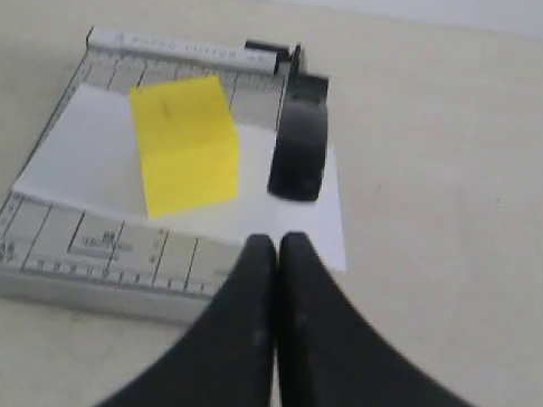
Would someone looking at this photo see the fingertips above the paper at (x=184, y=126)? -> no
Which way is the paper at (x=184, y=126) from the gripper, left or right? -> left
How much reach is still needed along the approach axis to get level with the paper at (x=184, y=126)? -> approximately 22.9 centimeters
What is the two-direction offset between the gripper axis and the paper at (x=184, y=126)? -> left: 5.8 centimeters, then down: 5.3 centimeters
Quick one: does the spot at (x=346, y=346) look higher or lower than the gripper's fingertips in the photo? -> lower
